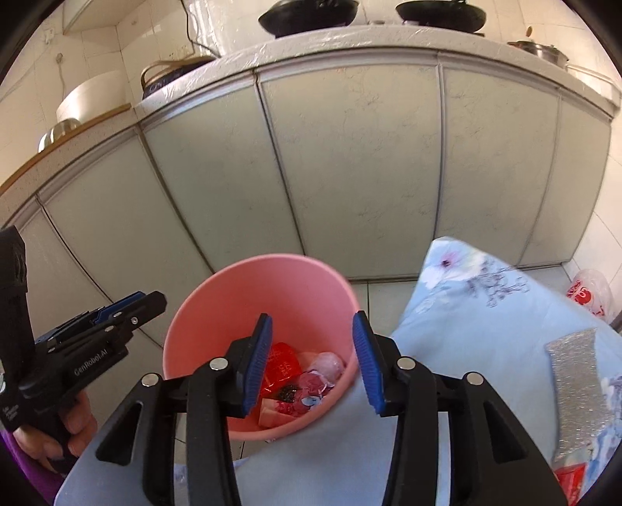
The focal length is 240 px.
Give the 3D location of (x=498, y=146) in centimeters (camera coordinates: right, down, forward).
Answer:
(46.5, -27.4, 40.9)

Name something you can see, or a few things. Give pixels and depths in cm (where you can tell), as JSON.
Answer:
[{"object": "pink bucket", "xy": [268, 283], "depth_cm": 32.8}, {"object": "pale blue floral cloth", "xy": [486, 311], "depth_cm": 19.1}, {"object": "silver glittery strip", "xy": [575, 377]}, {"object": "white plastic bag", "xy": [590, 291]}, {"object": "red snack wrapper", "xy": [282, 367], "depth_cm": 34.6}, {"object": "red packet", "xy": [569, 481]}]

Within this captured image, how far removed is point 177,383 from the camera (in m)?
0.066

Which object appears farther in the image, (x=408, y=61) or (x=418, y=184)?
(x=418, y=184)

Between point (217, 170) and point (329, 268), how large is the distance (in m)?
0.477

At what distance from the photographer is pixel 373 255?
0.719 meters

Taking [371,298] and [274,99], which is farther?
[371,298]

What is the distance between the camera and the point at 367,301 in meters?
0.771

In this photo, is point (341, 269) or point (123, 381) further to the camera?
point (341, 269)

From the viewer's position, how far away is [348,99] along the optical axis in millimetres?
423

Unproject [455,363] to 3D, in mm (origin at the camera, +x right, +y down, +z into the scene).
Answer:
(127, 93, 168)

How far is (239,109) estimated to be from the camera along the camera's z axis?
458 mm

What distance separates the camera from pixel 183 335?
0.834ft

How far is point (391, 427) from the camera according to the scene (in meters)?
0.144

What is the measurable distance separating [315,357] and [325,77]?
1.778 feet

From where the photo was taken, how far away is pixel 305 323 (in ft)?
1.201

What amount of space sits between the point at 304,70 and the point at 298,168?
0.787ft

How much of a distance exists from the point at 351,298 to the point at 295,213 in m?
0.456
